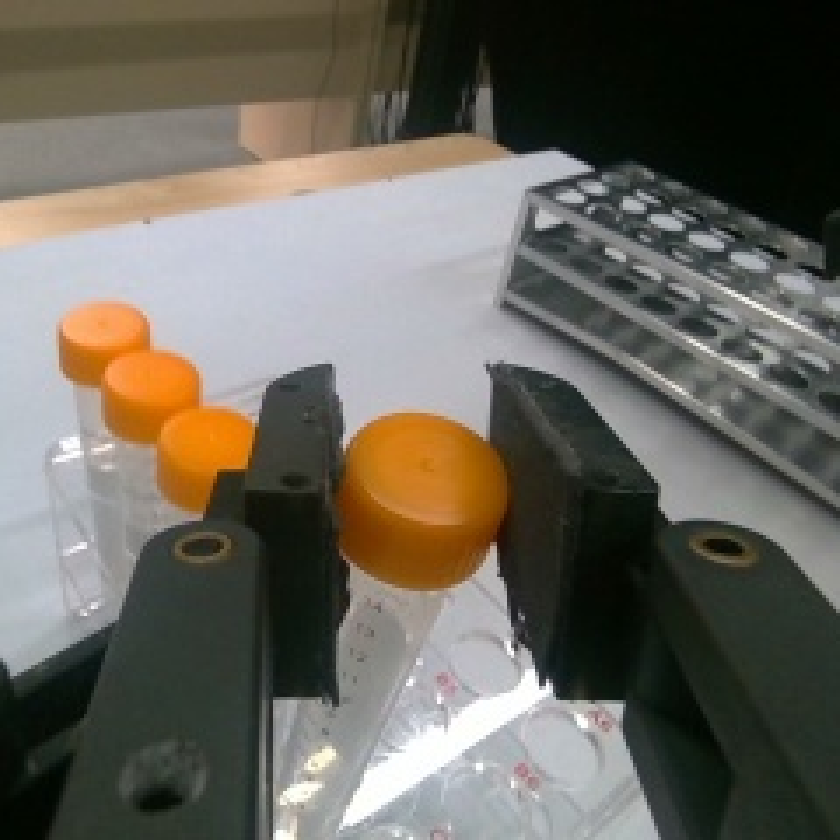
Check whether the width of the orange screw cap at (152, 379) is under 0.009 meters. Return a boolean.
False
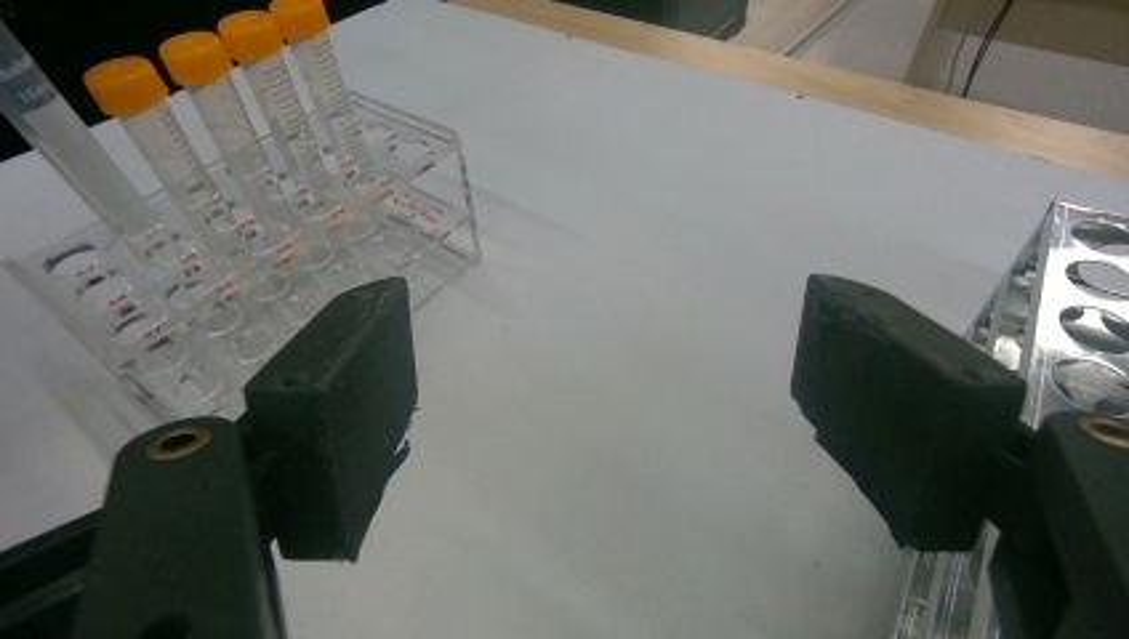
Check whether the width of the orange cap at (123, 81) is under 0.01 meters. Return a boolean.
False
